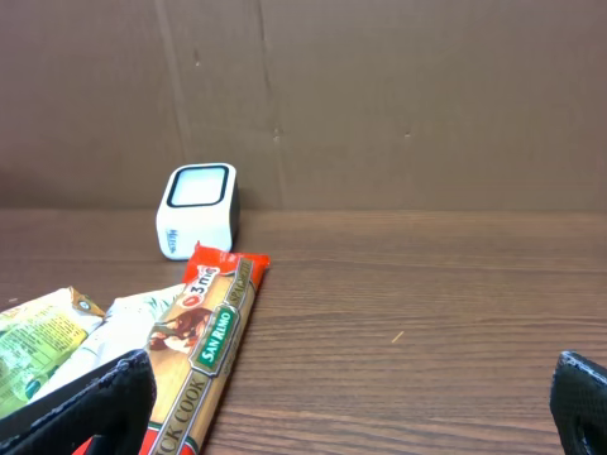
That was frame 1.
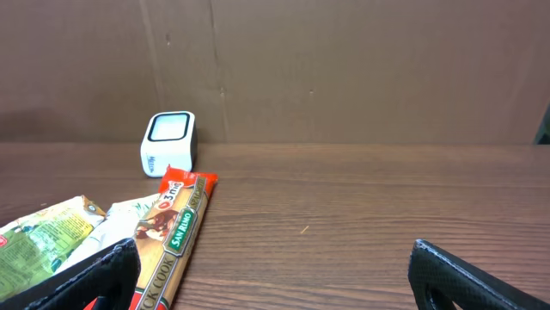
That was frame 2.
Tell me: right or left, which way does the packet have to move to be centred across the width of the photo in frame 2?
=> right
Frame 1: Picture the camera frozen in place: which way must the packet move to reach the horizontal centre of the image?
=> right
